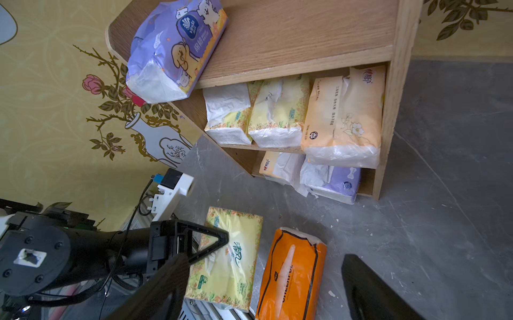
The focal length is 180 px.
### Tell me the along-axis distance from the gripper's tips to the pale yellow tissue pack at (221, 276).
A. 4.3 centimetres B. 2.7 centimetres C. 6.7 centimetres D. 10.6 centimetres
D

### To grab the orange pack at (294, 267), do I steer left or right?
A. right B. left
A

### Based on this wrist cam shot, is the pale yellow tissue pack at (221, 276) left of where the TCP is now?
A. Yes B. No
A

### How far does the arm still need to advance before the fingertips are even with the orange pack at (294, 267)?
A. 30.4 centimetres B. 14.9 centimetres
B

